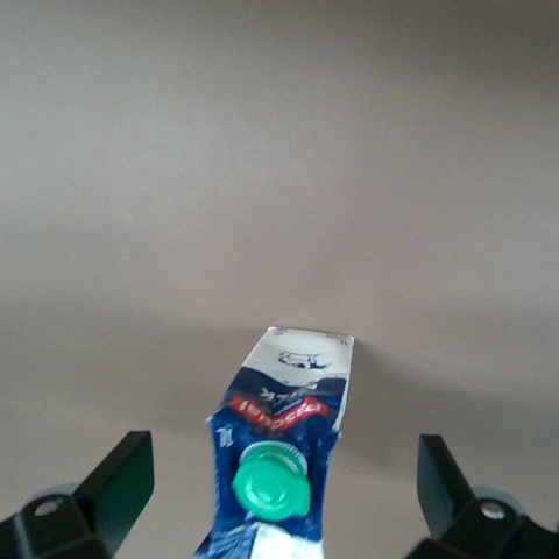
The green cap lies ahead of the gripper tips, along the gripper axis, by 3 cm.
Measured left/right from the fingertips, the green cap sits 1 cm left.
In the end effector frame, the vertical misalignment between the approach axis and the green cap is 3 cm down.
